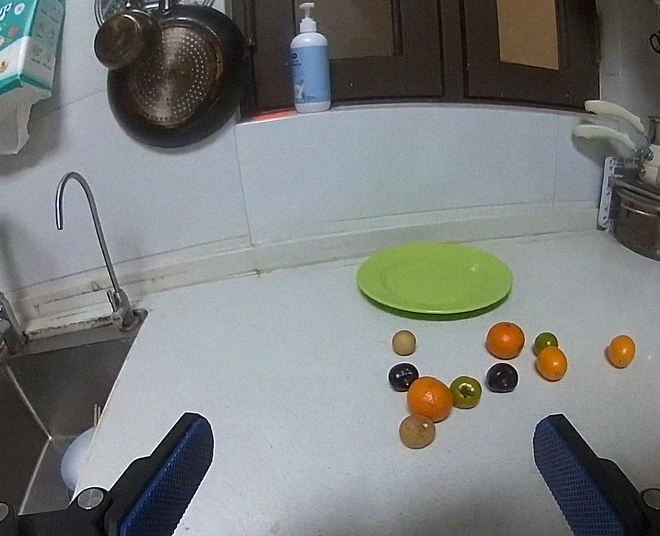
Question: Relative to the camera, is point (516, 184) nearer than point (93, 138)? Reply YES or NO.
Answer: NO

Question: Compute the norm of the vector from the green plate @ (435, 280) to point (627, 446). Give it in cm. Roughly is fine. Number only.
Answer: 34

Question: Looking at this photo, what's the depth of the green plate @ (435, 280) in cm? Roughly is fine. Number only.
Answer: 53

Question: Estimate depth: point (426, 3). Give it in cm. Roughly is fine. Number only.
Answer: 56

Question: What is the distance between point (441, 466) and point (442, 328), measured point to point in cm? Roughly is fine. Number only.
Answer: 20

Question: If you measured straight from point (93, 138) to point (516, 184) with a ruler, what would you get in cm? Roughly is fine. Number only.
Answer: 74

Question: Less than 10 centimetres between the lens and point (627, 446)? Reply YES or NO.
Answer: NO

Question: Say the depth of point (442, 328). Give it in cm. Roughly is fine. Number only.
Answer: 43

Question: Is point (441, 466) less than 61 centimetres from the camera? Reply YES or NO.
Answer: YES

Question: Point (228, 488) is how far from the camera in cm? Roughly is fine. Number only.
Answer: 26

